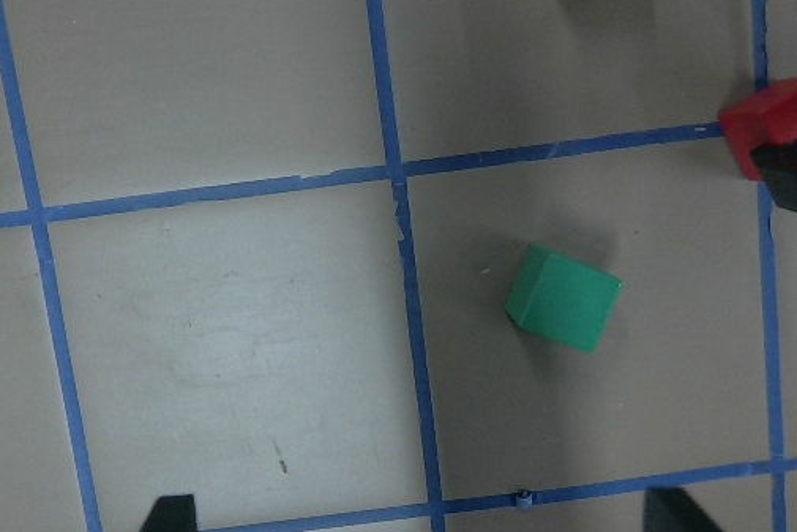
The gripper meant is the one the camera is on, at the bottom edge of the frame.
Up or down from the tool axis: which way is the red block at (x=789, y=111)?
up
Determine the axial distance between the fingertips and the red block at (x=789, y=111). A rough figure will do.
28 centimetres
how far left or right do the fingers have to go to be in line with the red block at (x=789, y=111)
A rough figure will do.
24 centimetres right
